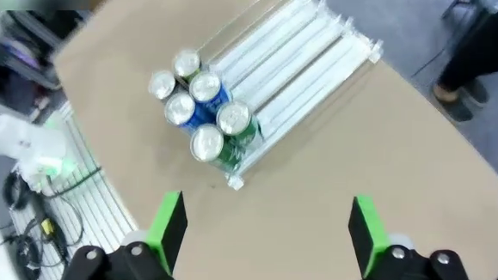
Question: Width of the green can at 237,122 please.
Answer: Close to 4.7 centimetres.

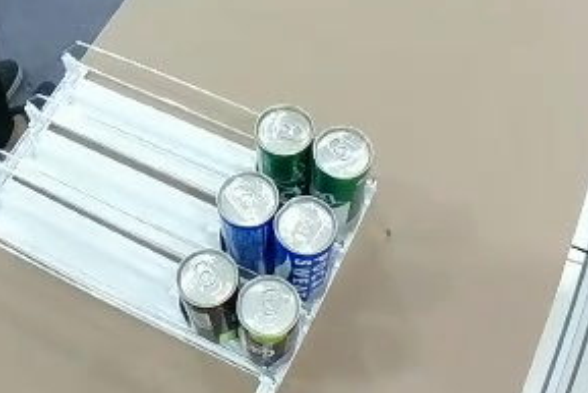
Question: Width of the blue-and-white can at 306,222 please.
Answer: Close to 4.7 centimetres.

